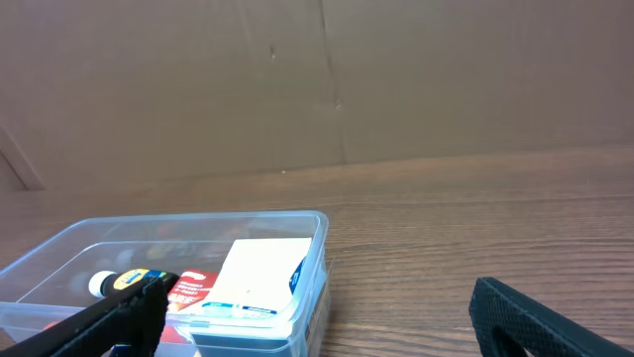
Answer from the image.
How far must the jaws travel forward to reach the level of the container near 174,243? 235 millimetres.
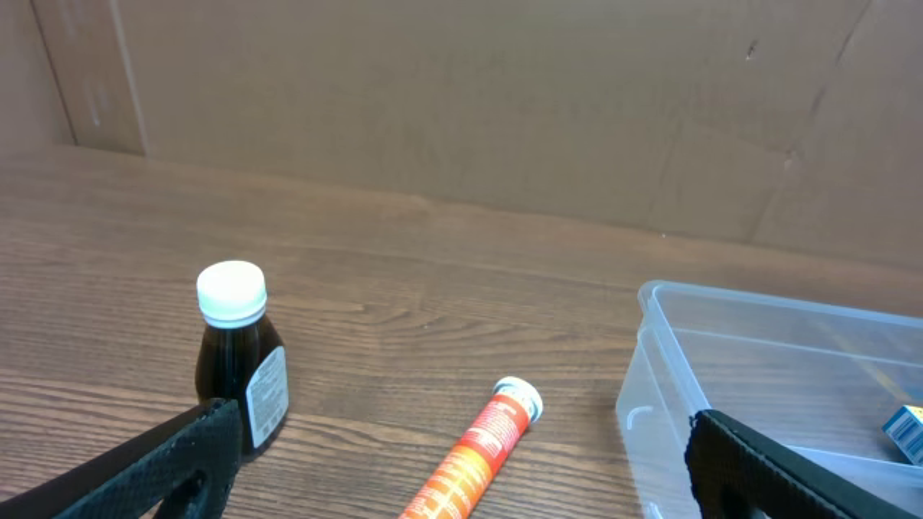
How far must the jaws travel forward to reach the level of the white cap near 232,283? 118 millimetres.
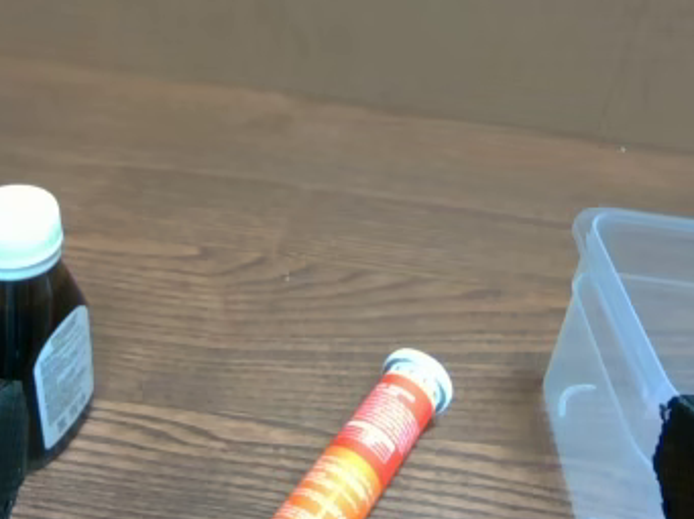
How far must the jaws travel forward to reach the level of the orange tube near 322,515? 84 millimetres.
